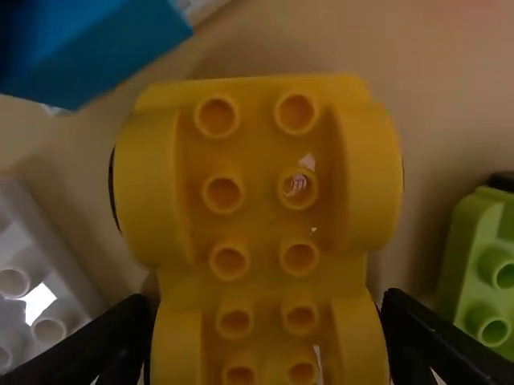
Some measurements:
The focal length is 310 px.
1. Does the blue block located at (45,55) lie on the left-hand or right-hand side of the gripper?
Left.
